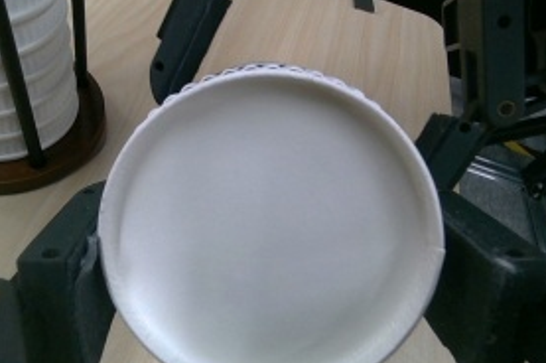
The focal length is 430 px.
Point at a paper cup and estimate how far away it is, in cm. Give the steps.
Pixel: (271, 233)
Edges: (151, 114), (389, 353)
Size in pixels = sqrt((389 - 151)^2 + (353 - 114)^2) = 337 px
Real size ≈ 5.9 cm
Distance from the camera = focal length * real size / size in pixels = 430 * 5.9 / 337 = 7.5 cm
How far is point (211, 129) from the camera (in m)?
0.074
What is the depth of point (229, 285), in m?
0.080
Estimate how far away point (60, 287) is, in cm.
6.9
